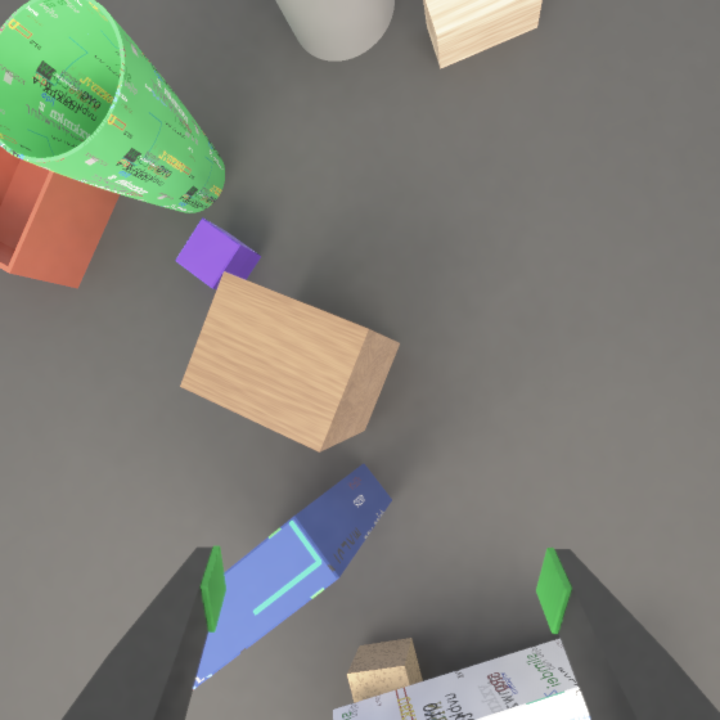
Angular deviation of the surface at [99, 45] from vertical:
6 deg
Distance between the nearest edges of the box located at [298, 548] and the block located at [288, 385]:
2 cm
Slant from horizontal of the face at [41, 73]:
84 deg
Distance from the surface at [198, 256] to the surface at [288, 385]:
13 cm
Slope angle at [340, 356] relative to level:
0 deg
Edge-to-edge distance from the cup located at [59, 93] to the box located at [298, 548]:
19 cm
